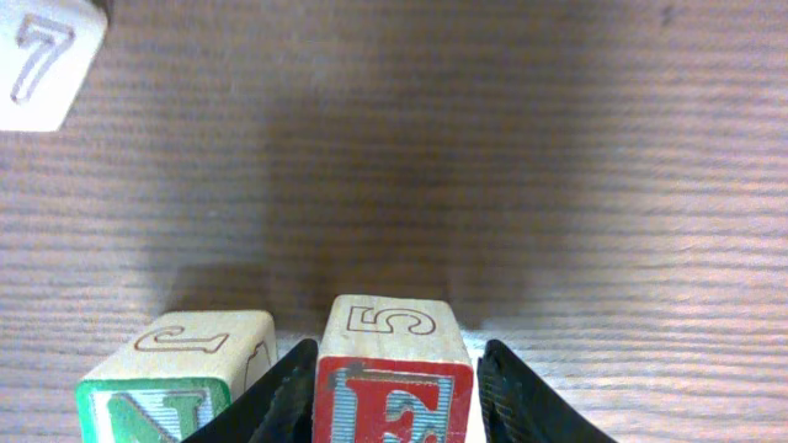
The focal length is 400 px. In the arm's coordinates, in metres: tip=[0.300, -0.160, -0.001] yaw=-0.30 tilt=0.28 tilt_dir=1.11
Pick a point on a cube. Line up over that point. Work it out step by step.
Cube: pixel (395, 369)
Spot straight below the gripper: (393, 363)
Gap right in the picture ≈ -0.001 m
Gap up in the picture ≈ 0.010 m
Picture right, in the arm's axes = (cos(yaw), sin(yaw)) = (cos(-0.30), sin(-0.30)) = (0.955, -0.296)
Picture up, in the arm's axes = (-sin(yaw), cos(yaw)) = (0.296, 0.955)
Move = gap right · picture right + gap up · picture up = -0.001 · (0.955, -0.296) + 0.010 · (0.296, 0.955) = (0.002, 0.010) m
Target = tip + move = (0.300, -0.160) + (0.002, 0.010) = (0.302, -0.150) m
Length of the move = √(0.002² + 0.010²) = 0.010 m
Lined up to begin with (within 0.02 m)? 0.010 < 0.02, so yes
